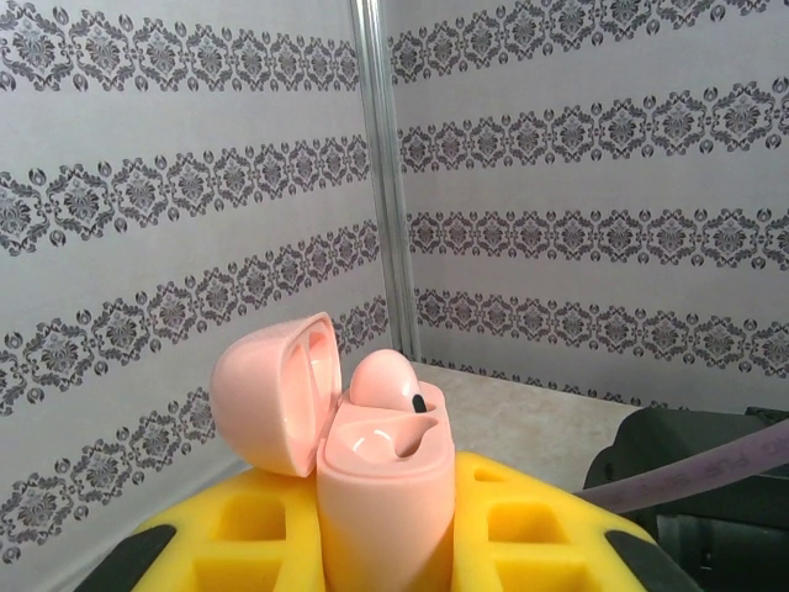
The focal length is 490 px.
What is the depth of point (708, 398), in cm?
62.6
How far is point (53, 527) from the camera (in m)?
0.464
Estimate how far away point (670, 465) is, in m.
0.146
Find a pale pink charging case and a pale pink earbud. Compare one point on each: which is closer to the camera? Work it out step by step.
Pale pink charging case: at (382, 530), depth ≈ 6.2 cm
Pale pink earbud: at (385, 382), depth ≈ 8.8 cm
Depths: 6.2 < 8.8
Closer: pale pink charging case
